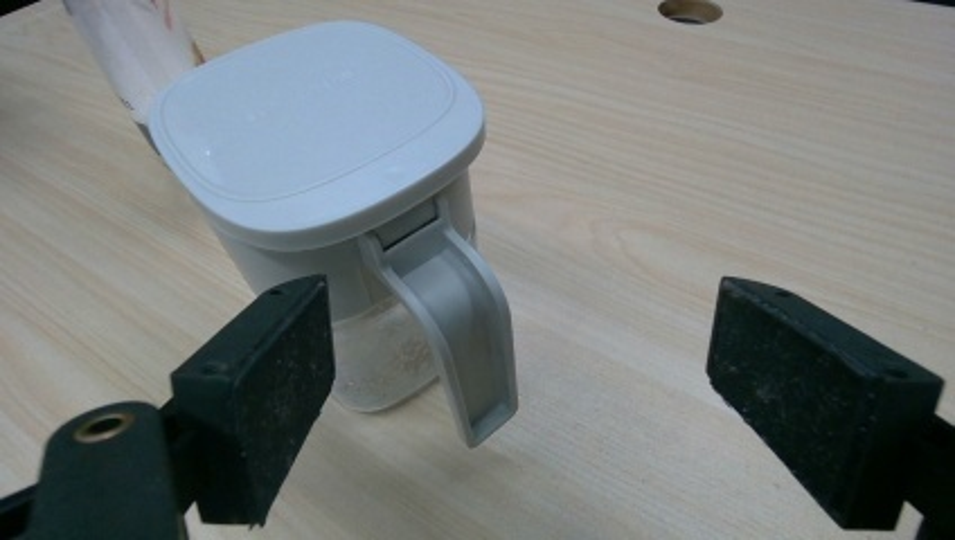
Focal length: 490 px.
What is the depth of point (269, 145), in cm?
11.7
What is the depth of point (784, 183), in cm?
26.4
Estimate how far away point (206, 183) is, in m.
0.109
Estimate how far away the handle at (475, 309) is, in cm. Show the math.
True span: about 2.1 cm
Opposite edges: (427, 336), (503, 294)
Span in the image = sqrt((503 - 427)^2 + (336 - 294)^2) = 87 px
Depth = focal length * true span / span in the image = 490 * 2.1 / 87 = 11.8 cm
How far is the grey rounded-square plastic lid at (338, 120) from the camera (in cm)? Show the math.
True span: about 7.2 cm
Opposite edges: (193, 193), (447, 66)
Span in the image = sqrt((447 - 193)^2 + (193 - 66)^2) = 284 px
Depth = focal length * true span / span in the image = 490 * 7.2 / 284 = 12.4 cm
